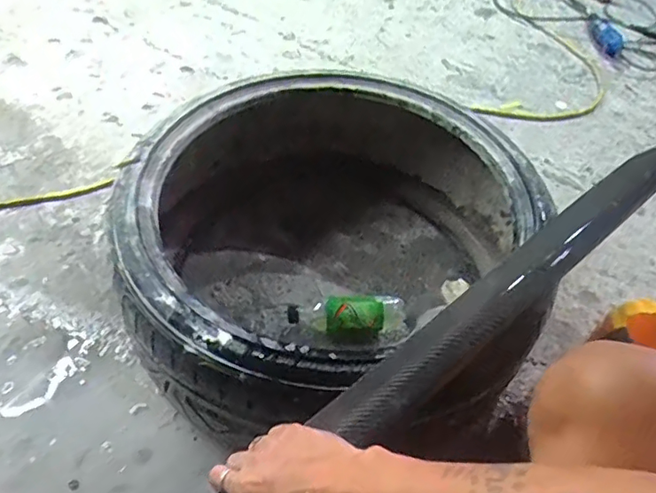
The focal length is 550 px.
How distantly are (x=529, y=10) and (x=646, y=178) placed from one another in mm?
1602

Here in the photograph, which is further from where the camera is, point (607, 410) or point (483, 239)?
point (483, 239)

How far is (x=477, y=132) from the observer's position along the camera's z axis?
89.8 centimetres

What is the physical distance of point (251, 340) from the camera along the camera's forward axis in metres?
0.608

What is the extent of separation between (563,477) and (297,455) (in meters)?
0.202

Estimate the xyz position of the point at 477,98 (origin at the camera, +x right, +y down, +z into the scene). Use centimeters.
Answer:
(40.4, -39.9, 148.2)

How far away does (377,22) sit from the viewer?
177.5 cm

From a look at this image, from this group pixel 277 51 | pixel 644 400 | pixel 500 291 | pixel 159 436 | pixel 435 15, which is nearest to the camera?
pixel 644 400

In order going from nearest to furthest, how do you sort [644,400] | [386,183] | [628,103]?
[644,400], [386,183], [628,103]

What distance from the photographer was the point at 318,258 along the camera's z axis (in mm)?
1025

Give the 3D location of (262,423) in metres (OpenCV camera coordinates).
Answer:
(-0.073, 0.199, 0.617)

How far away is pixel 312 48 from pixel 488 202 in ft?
2.813

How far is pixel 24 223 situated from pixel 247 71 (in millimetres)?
687

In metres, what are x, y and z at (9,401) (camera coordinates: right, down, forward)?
(-0.460, 0.223, 0.790)

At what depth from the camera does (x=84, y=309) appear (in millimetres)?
921

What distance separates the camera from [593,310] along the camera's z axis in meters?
0.960

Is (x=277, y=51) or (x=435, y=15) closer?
(x=277, y=51)

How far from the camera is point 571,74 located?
162.5 centimetres

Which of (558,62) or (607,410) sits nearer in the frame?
(607,410)

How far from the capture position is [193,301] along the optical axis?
0.641 meters

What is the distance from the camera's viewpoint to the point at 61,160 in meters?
1.175

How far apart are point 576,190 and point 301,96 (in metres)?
0.638

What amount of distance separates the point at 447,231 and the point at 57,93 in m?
0.988
